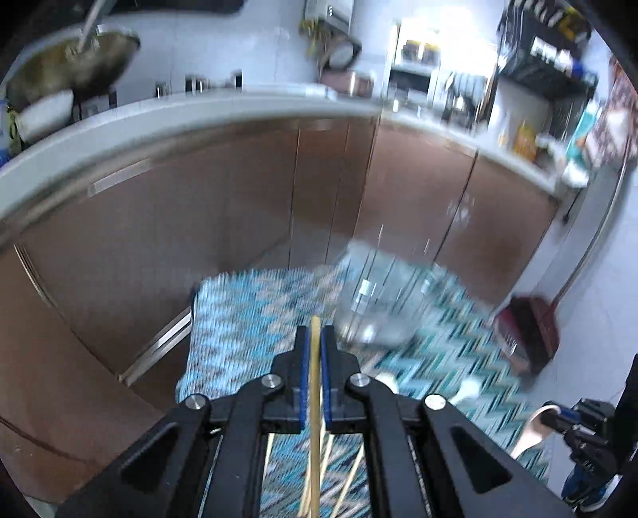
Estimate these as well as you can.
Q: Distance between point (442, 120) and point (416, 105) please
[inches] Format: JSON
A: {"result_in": 19.9}
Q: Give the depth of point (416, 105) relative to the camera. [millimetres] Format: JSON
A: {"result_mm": 1152}
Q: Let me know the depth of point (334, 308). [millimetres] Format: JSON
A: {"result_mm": 444}
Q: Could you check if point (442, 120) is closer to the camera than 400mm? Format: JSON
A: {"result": false}
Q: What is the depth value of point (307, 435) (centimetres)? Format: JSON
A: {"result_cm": 26.9}
